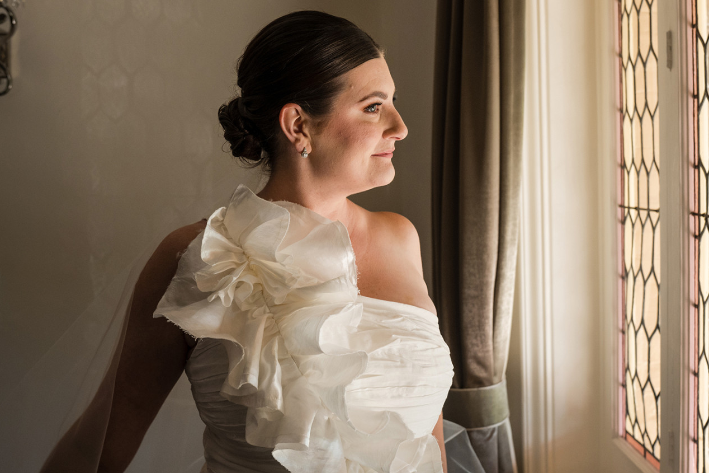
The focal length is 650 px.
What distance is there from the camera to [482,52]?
5.35 feet

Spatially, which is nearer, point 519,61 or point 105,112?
point 519,61

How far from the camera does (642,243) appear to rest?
1596 mm

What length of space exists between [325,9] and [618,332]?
5.17 feet

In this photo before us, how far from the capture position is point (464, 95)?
166 cm

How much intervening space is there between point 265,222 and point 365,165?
13.0 inches

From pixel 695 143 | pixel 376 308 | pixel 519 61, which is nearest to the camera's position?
pixel 376 308

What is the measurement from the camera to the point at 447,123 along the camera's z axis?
1.75 metres

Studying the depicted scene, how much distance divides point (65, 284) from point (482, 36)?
1692mm

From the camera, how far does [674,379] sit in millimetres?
1437

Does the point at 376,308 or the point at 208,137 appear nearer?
the point at 376,308

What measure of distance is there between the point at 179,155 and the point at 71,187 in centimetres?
39

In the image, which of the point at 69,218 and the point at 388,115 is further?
the point at 69,218

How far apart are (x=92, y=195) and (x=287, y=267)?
178 centimetres

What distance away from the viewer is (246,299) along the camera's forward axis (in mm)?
849

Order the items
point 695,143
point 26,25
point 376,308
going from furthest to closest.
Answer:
point 26,25 → point 695,143 → point 376,308

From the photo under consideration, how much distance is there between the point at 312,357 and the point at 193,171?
1728 mm

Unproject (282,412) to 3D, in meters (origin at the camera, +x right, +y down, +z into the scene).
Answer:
(-0.09, 0.22, 0.81)

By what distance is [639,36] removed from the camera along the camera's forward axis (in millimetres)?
1557

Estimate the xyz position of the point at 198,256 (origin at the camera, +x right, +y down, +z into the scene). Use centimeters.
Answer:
(-20, 3, 85)

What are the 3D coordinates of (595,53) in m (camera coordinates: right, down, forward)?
(0.66, -0.50, 1.73)

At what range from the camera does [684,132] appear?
134cm

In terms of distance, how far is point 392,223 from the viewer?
1344 mm
